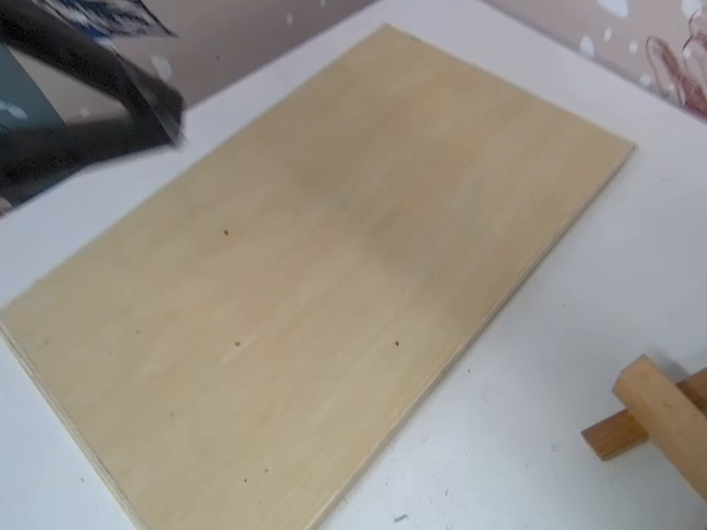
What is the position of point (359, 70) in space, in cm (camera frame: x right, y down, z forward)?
(1.0, -18.3, 53.9)

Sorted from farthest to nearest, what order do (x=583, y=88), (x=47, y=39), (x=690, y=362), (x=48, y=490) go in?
1. (x=583, y=88)
2. (x=48, y=490)
3. (x=690, y=362)
4. (x=47, y=39)

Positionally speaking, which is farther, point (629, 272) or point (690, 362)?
point (629, 272)

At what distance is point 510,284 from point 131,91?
0.949 ft

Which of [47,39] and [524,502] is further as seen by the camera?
[524,502]

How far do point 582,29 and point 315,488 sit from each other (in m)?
0.51

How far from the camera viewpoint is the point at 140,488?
0.34 m

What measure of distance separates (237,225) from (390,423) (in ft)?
0.68

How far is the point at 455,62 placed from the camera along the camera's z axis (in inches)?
20.74

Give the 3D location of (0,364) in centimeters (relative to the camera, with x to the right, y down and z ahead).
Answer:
(-26.6, 7.1, 43.2)

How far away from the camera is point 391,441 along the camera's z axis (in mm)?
344

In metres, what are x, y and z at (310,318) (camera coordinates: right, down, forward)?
(-0.029, 0.036, 0.388)

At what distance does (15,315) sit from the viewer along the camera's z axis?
0.44 meters

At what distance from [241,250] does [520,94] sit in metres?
0.29

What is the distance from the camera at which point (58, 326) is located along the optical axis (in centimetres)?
42.9

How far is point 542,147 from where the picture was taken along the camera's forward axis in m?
0.44

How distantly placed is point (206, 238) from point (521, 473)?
29.5 cm

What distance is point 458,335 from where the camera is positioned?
357 mm

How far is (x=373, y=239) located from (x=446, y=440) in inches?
6.09

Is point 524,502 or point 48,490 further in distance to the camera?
point 48,490

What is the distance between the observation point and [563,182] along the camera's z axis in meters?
0.42

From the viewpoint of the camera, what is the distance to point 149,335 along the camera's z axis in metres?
0.41

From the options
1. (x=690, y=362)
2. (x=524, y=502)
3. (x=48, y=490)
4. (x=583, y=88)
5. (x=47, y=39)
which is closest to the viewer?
(x=47, y=39)
